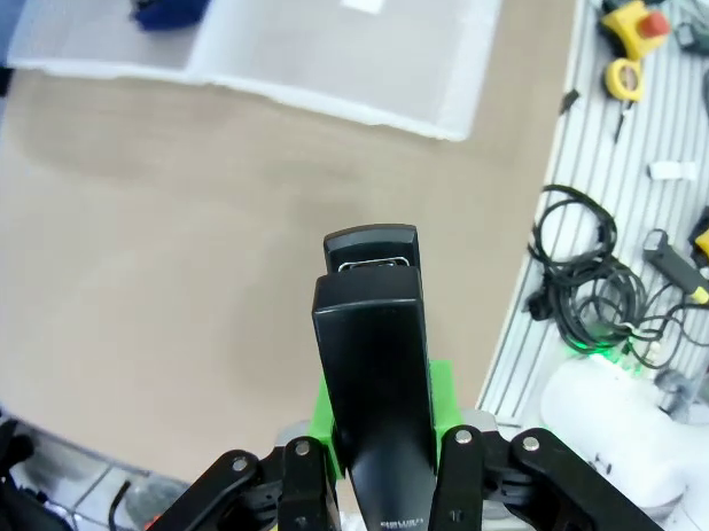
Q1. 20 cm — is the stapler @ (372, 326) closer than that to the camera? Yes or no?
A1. yes

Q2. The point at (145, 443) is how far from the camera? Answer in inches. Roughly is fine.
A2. I'd say 16 in.

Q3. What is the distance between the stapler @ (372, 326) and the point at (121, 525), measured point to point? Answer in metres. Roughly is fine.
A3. I'd say 1.83 m.

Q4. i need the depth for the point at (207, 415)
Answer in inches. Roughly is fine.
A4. About 16 in from the camera.

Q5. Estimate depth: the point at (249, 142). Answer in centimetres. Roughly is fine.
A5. About 36 cm.

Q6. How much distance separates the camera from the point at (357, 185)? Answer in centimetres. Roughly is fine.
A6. The point at (357, 185) sits about 37 cm away.

